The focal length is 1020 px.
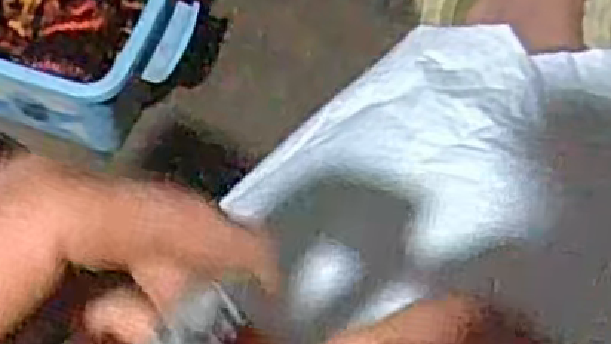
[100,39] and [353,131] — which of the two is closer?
[353,131]

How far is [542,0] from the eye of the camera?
81.2 centimetres

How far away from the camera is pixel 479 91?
0.597 meters

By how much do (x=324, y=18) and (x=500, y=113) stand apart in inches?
18.73

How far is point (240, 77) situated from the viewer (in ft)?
3.343

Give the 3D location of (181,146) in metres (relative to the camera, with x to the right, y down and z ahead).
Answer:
(-0.124, -0.026, 1.010)

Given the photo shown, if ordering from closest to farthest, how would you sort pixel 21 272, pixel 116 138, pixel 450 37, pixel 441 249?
pixel 21 272, pixel 441 249, pixel 450 37, pixel 116 138

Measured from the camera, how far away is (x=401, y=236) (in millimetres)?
520

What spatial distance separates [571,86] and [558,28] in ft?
0.548

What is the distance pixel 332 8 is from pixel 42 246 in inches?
35.04

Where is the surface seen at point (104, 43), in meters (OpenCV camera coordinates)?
(-0.176, -0.113, 0.880)

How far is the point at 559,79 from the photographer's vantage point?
652mm

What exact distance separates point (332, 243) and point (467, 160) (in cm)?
8.6

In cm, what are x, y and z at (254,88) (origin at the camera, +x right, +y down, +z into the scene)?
(-5.1, -8.4, 101.7)

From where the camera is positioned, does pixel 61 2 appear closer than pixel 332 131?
No

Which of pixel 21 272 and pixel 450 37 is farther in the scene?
pixel 450 37

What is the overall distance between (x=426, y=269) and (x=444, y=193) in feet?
0.149

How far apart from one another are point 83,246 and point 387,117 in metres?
0.418

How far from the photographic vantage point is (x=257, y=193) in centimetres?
58.1

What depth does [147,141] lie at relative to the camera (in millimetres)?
1004

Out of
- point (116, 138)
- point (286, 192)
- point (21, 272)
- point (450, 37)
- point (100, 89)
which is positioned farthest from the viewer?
point (116, 138)

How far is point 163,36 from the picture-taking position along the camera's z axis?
86.9 cm

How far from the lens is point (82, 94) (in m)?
0.824
